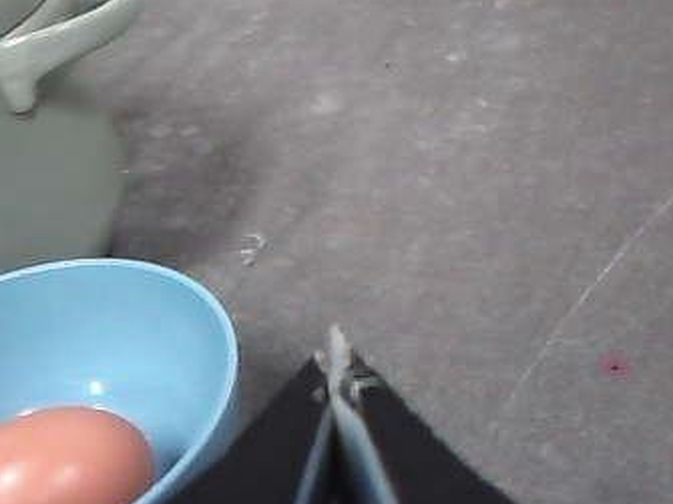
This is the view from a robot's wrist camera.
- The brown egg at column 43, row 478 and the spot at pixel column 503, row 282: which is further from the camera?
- The spot at pixel column 503, row 282, it's more distant.
